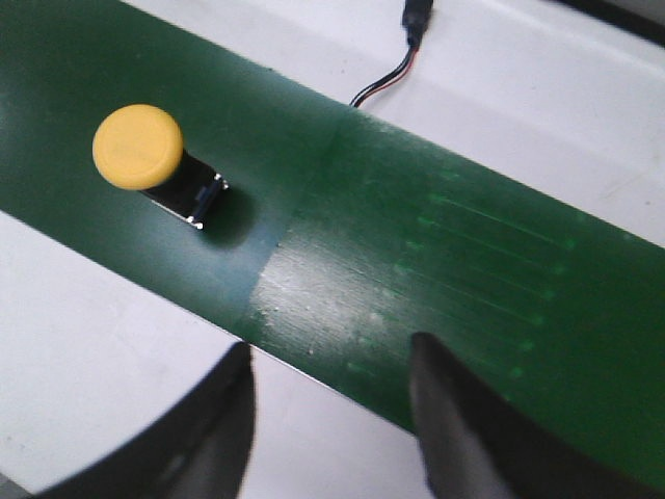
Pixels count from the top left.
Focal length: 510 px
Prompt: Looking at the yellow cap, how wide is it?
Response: 0.035m

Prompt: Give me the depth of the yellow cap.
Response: 0.203m

